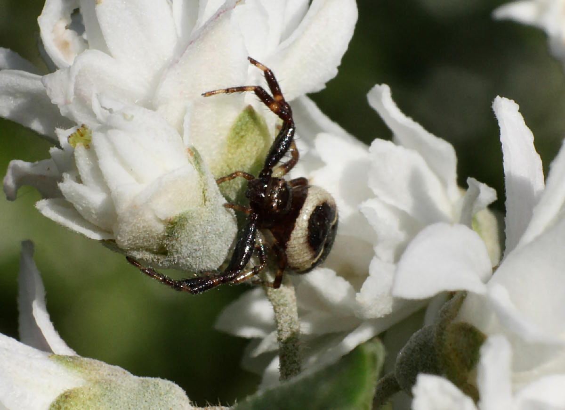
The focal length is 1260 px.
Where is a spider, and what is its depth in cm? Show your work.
Position in the image: (271, 209)
Endpoints: (254, 281), (271, 72)
Size in pixels = √((271 − 254)² + (281 − 72)²) = 210 px
Actual size ≈ 1.4 cm
Distance from the camera = focal length × actual size / size in pixels = 1260 × 1.4 / 210 = 8.4 cm
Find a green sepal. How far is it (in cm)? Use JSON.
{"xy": [243, 151], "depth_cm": 8.1}
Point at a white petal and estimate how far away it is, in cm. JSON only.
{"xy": [517, 170], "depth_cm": 7.5}
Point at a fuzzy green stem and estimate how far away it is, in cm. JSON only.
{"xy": [286, 328], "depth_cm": 8.2}
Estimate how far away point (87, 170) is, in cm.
7.4
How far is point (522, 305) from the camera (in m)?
0.070
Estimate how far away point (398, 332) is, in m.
0.088
